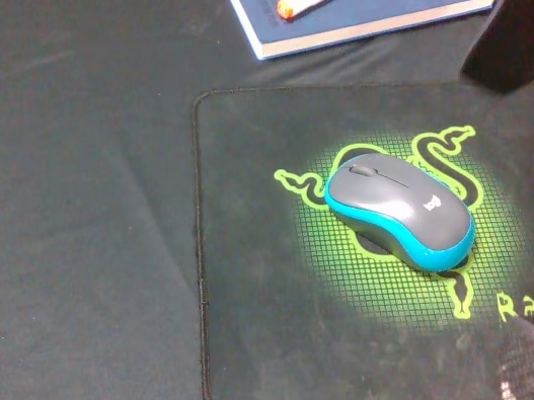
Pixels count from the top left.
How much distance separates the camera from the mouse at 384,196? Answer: 36.9 cm
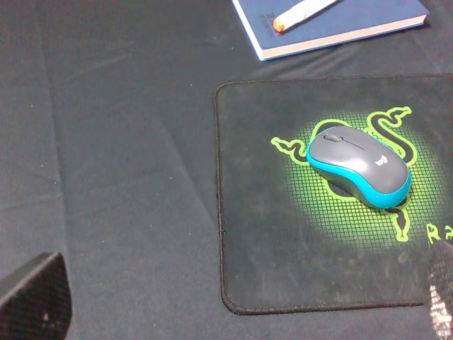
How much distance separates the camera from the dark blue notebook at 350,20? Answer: 49.9 cm
